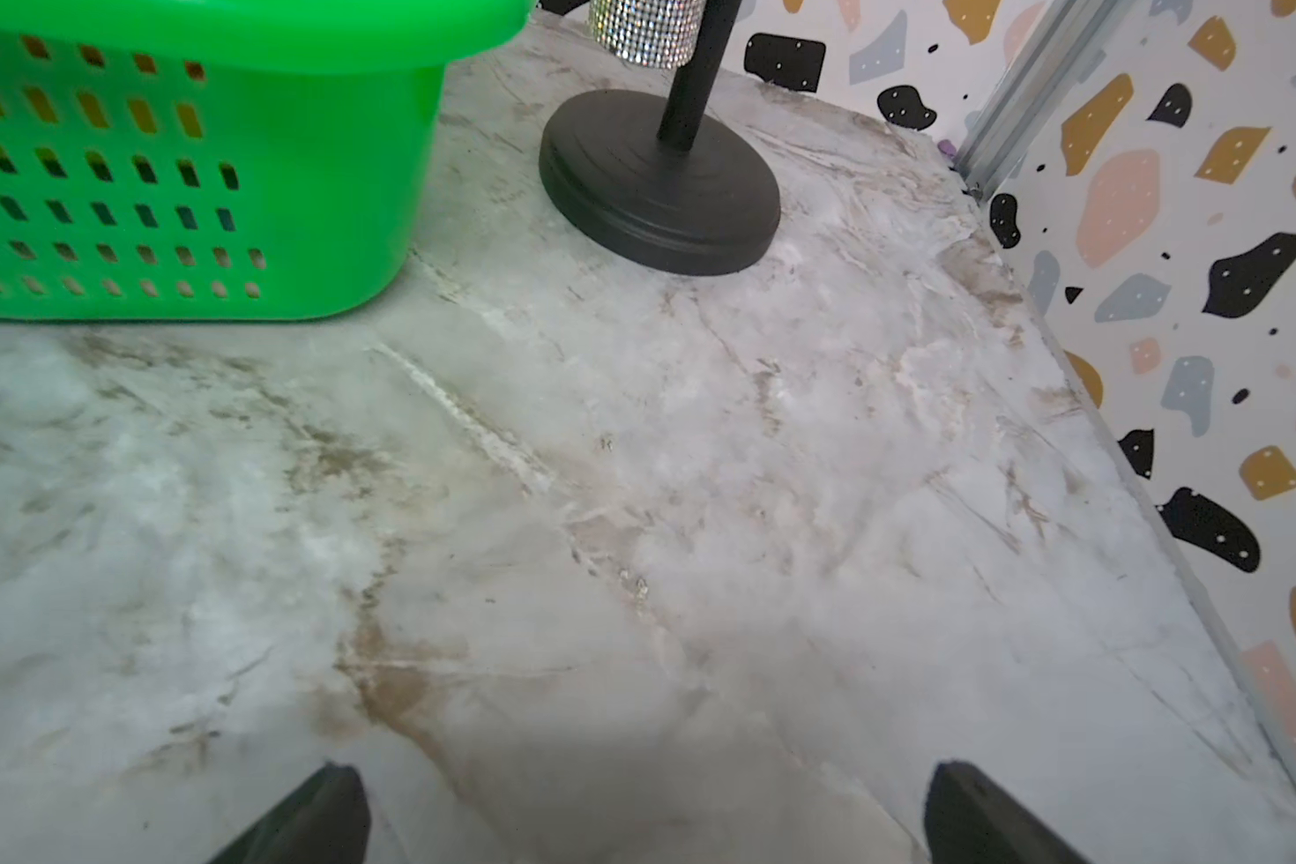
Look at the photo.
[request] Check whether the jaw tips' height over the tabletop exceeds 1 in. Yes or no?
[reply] Yes.
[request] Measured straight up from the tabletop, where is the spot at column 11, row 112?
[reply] It's 2.6 in up.
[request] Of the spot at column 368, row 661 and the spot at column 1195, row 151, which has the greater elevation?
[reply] It's the spot at column 1195, row 151.
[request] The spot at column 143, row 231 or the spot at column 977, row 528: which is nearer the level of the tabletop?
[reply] It's the spot at column 977, row 528.
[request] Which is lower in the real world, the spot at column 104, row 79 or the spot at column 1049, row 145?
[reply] It's the spot at column 1049, row 145.
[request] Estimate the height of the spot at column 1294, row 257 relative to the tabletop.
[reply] It's 2.5 in up.
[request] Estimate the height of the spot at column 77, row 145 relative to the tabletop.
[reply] Its height is 2.4 in.
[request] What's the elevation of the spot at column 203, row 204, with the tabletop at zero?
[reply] Its height is 1.9 in.
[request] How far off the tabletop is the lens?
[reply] It's 5.7 in up.
